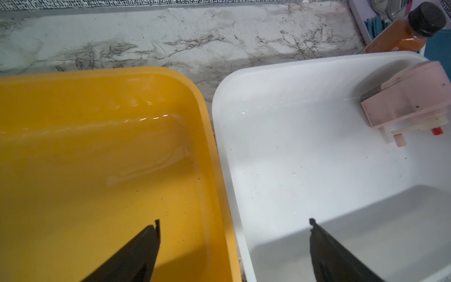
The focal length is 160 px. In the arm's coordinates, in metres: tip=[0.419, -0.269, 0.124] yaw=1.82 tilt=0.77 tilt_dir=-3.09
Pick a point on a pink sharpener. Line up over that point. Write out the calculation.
Pink sharpener: pixel (414, 95)
Spot straight below the gripper: (220, 220)
Error right in the picture: about 0.253 m
Error up in the picture: about 0.137 m
Picture right, in the arm's axes = (cos(yaw), sin(yaw)) = (cos(1.82), sin(1.82)) = (-0.247, 0.969)
Picture up, in the arm's axes = (-sin(yaw), cos(yaw)) = (-0.969, -0.247)
Move = error right * picture right + error up * picture up = 0.253 * (-0.247, 0.969) + 0.137 * (-0.969, -0.247) = (-0.195, 0.211) m
Goal = tip + move = (0.419, -0.269) + (-0.195, 0.211) = (0.224, -0.058) m
Distance to move = sqrt((-0.195)^2 + 0.211^2) = 0.287 m
Lined up to begin with (within 0.02 m)? 0.287 >= 0.02, so no
